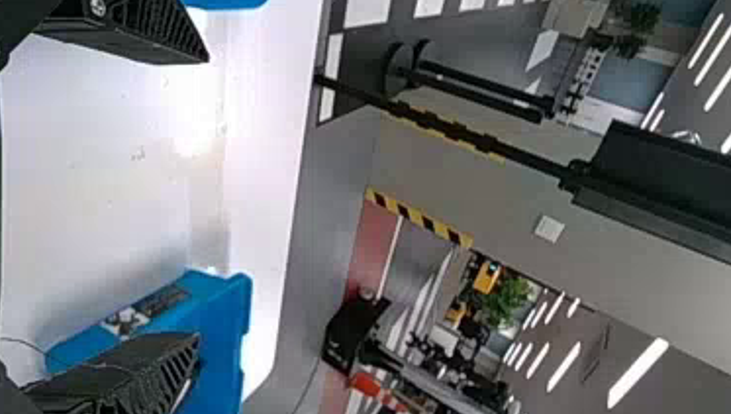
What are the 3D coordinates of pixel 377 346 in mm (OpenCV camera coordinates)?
(92, 1122, 3397)

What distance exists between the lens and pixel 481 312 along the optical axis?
10.632 meters

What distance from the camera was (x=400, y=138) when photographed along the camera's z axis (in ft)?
8.697

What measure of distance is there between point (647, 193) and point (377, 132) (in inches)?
63.86

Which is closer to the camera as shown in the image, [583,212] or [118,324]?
[118,324]

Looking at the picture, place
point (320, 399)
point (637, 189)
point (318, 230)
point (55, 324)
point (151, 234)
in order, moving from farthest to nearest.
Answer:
point (320, 399) → point (318, 230) → point (637, 189) → point (151, 234) → point (55, 324)

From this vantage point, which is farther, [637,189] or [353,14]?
[353,14]

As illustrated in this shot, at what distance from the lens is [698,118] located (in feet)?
22.066

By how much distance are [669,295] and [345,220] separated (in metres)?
1.885

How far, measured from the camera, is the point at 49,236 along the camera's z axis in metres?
0.358

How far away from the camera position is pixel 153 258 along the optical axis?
475 mm

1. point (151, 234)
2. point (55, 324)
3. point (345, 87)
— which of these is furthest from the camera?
point (345, 87)

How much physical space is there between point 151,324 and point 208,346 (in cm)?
20.1

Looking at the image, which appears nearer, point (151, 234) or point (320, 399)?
point (151, 234)

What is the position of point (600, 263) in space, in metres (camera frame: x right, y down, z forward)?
(1.276, 0.309, 2.313)

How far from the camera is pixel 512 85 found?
5858 mm

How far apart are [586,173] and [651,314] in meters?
1.300

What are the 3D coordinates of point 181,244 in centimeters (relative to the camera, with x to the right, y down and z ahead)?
(-22.2, 4.5, 50.4)

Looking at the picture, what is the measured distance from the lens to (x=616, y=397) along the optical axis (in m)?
4.467

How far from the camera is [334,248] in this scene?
2.943m

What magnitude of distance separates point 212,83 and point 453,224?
93.61 inches

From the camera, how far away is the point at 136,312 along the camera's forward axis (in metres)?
0.451

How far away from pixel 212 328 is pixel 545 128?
2554 millimetres
